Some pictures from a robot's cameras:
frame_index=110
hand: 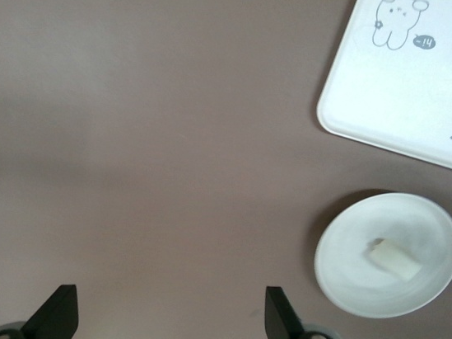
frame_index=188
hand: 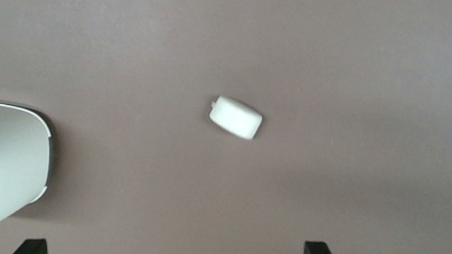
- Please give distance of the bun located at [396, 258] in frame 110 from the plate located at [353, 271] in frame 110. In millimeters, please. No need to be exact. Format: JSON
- {"answer_mm": 66}
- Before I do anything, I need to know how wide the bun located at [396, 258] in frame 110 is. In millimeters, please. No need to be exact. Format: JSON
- {"answer_mm": 37}
